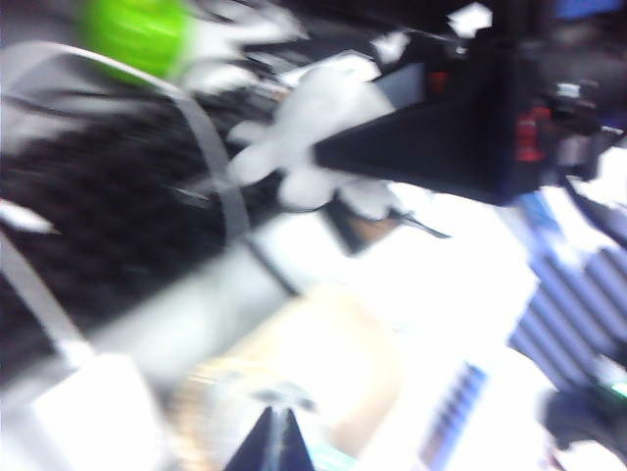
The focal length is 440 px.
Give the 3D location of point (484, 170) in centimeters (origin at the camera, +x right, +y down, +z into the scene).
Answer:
(6.7, -2.7, 18.3)

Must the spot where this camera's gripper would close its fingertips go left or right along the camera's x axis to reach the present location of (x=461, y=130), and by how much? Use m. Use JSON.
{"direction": "right", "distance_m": 0.066}

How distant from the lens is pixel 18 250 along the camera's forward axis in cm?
25.1

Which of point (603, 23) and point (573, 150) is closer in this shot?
point (573, 150)

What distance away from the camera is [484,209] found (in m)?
0.64

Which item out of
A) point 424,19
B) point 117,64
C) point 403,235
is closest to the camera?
point 117,64

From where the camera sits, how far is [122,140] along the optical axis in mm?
324

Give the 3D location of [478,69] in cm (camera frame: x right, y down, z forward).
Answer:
(6.3, -6.7, 18.0)

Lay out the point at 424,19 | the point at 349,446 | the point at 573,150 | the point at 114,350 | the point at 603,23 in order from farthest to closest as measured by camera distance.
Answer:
the point at 424,19 → the point at 349,446 → the point at 114,350 → the point at 603,23 → the point at 573,150

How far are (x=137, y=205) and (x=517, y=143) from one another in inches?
9.54

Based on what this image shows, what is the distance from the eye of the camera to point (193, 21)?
1.611 ft

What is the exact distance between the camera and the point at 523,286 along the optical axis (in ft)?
1.96

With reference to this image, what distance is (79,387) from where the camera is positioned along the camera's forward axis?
0.751 ft

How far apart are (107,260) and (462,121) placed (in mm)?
222

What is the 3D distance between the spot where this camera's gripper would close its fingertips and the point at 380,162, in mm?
121

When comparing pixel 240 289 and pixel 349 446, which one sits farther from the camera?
pixel 240 289

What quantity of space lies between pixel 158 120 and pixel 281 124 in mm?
182

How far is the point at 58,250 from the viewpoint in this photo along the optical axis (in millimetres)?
263

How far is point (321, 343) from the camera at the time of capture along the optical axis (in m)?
0.38

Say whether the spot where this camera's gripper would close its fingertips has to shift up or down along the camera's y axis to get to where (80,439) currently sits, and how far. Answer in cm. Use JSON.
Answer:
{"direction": "down", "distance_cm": 6.4}

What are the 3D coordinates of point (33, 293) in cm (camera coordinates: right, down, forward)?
(-15.9, 3.1, 24.6)

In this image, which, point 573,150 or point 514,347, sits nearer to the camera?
point 573,150

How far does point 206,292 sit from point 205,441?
13.2cm

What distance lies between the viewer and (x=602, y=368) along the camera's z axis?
44.5 cm

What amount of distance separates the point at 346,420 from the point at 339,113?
0.25 m

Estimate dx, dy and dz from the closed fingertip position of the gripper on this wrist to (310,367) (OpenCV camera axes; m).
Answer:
(0.000, 0.067, 0.264)

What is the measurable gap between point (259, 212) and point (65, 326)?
164 millimetres
